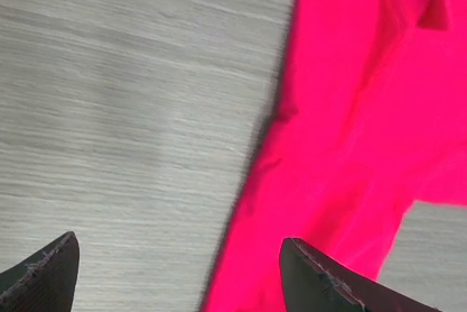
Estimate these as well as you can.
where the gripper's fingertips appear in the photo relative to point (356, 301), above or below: Above.
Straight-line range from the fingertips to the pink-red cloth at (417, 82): 10 in.
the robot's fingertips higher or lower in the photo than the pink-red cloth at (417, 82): Lower.
